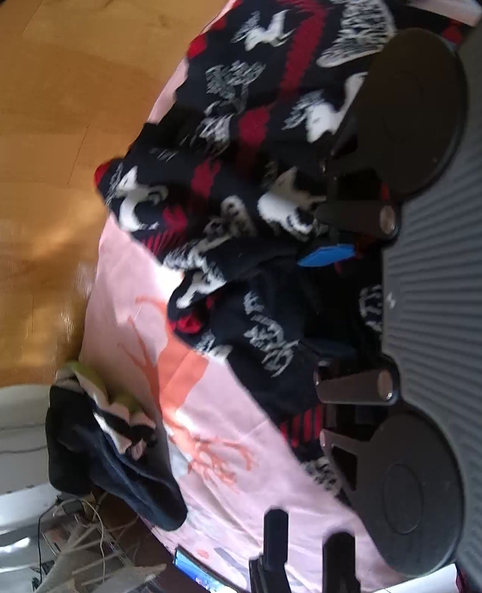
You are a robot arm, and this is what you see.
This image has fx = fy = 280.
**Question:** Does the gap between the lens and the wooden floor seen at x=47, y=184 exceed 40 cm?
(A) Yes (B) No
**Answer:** B

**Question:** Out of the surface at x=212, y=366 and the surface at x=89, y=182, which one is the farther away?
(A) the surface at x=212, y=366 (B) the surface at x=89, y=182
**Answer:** B

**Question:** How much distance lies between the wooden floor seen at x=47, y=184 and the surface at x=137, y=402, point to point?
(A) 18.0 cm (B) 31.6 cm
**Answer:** B

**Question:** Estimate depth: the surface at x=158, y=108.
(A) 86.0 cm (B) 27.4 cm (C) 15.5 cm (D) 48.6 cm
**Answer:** B

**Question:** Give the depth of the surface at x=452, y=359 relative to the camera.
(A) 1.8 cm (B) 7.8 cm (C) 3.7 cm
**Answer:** C

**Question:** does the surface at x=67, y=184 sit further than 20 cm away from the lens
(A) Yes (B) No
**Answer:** A

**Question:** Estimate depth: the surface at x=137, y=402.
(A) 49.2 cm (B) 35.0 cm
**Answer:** B

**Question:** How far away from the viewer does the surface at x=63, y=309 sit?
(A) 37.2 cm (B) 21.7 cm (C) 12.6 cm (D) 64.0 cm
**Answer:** A

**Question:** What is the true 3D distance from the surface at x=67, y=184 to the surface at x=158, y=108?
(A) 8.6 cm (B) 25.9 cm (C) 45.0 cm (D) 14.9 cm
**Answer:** D

